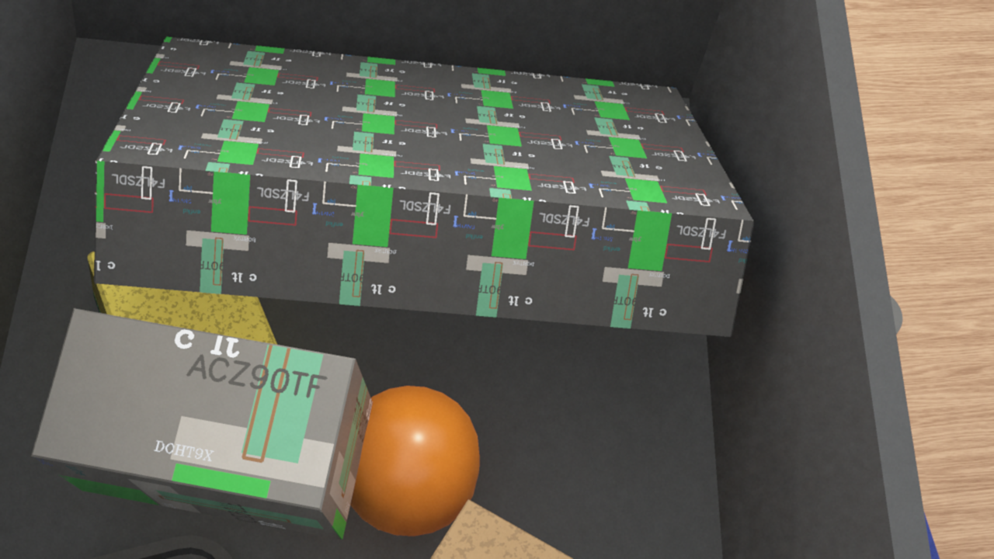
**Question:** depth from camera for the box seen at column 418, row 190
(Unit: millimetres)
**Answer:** approx. 672 millimeters

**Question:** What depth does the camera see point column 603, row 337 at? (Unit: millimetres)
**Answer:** approx. 837 millimeters

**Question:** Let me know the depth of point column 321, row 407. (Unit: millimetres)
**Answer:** approx. 639 millimeters

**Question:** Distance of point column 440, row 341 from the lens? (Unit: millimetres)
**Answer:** approx. 822 millimeters

